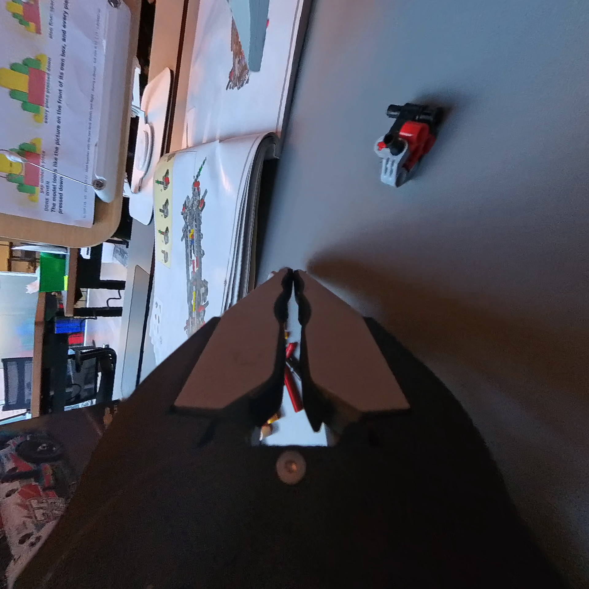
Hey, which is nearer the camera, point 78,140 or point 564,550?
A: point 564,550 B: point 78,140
A
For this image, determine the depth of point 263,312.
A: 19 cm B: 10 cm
B
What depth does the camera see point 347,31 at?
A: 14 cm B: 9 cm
A
